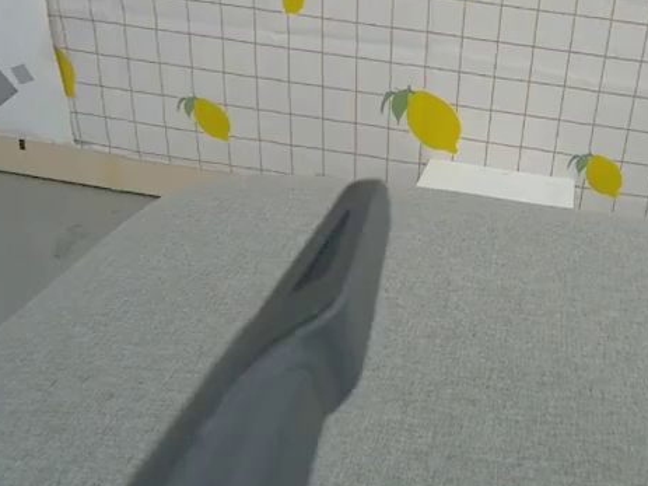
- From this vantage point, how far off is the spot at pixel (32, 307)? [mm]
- 427 mm
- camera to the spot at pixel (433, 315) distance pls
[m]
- 0.346 m
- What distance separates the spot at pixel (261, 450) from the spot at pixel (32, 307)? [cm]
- 38.4 cm
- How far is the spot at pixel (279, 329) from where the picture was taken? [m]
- 0.084 m
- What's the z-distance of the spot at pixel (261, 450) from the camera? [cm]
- 7.4 cm
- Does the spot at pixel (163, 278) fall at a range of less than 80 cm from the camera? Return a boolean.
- true
